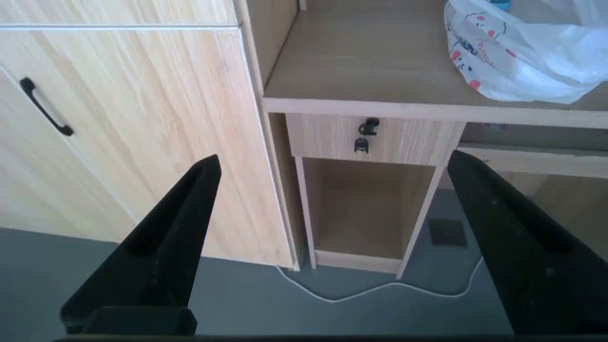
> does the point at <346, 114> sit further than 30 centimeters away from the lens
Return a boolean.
true
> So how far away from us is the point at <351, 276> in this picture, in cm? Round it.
98 centimeters
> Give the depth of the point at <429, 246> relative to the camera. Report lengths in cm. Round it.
102 centimeters
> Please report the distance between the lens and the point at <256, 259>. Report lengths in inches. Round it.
36 inches
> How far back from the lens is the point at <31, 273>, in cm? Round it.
99 centimeters
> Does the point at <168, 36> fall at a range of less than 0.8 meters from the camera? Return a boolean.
true
